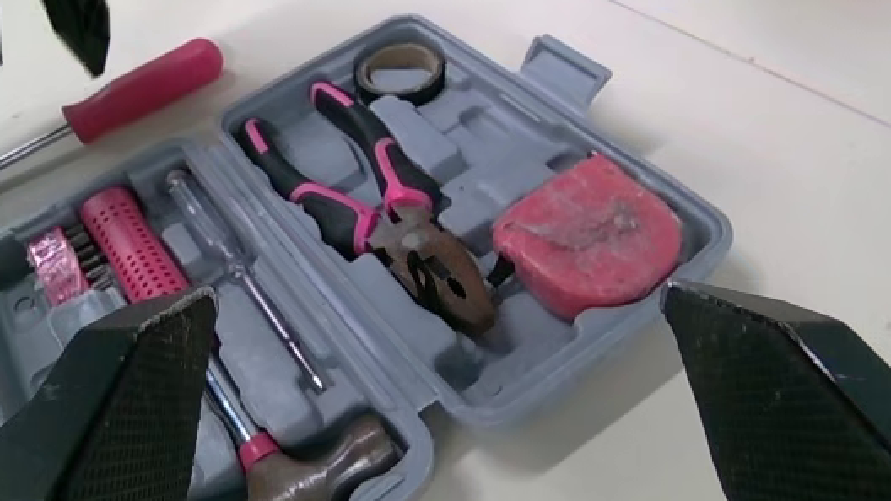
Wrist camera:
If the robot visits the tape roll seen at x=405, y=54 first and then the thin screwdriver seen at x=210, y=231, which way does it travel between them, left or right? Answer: Left
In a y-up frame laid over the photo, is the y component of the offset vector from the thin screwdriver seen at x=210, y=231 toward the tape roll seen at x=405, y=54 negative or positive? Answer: Positive
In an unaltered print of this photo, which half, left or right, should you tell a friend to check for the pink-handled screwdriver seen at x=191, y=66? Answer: Left
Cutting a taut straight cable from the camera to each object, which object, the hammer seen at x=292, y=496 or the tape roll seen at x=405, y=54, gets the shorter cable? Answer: The hammer
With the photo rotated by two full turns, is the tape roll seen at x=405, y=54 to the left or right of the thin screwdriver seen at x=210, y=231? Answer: Right
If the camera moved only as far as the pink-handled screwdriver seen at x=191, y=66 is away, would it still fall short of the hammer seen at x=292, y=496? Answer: No
